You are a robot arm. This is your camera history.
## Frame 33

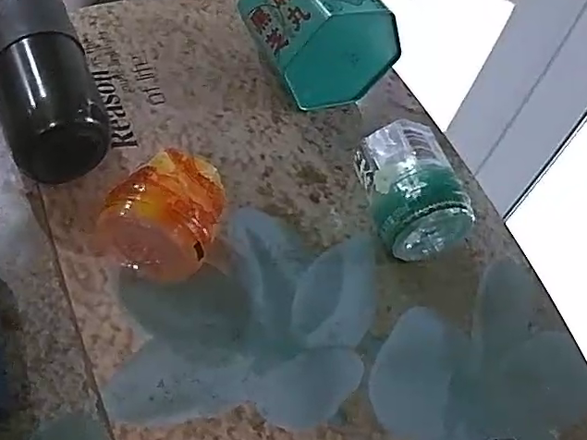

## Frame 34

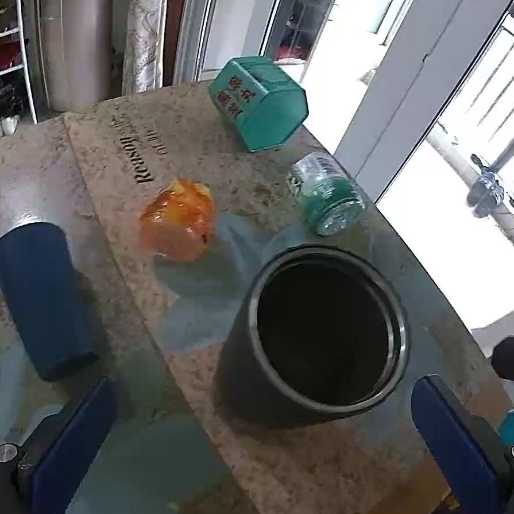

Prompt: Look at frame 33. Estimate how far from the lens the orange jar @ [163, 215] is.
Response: The depth of the orange jar @ [163, 215] is 29.3 cm.

